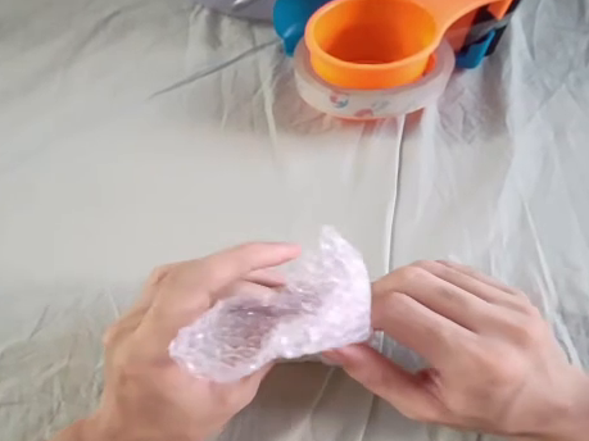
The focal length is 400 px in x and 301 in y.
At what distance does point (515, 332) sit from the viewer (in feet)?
0.46

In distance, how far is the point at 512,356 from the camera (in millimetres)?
133

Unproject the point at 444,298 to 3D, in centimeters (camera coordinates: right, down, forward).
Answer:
(5.6, 3.8, 14.9)

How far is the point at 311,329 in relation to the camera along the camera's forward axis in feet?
0.38

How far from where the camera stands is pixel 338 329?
12.0 centimetres

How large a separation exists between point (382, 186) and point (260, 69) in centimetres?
15.5

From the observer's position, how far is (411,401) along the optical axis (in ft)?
0.48

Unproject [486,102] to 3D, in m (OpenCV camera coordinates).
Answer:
(0.136, -0.103, 0.342)

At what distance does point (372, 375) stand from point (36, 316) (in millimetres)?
212

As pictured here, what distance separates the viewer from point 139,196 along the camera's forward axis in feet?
0.95

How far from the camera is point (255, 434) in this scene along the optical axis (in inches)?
7.49

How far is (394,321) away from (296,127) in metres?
0.23

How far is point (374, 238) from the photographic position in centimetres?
27.3

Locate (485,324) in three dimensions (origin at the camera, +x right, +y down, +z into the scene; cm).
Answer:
(7.1, 4.9, 14.3)

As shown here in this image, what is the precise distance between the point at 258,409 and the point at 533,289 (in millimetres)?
195

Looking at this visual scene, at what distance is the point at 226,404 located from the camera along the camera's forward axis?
15.0 centimetres
